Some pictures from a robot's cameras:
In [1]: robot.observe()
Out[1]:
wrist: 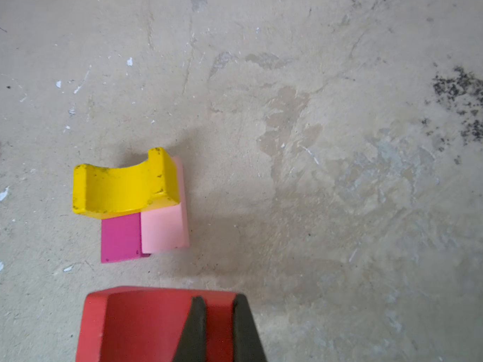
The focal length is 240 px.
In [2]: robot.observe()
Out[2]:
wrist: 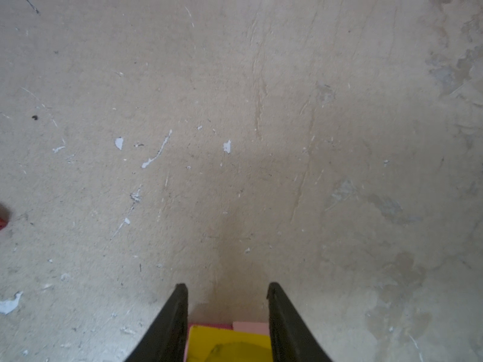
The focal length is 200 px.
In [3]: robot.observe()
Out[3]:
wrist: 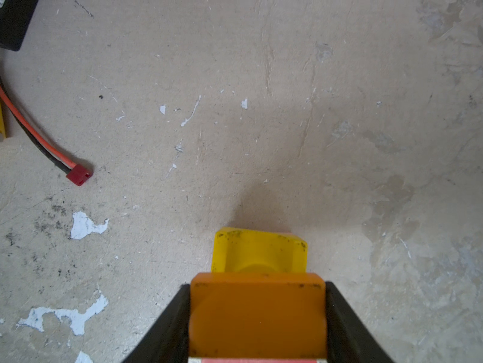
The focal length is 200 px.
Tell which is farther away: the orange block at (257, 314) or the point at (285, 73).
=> The point at (285, 73)
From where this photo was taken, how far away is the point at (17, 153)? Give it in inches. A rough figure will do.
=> 7 inches
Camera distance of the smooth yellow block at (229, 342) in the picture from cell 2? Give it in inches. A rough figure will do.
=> 4 inches
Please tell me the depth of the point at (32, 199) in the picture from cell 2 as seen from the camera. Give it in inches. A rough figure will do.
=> 4 inches
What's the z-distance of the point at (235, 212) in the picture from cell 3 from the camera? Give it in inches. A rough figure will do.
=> 7 inches
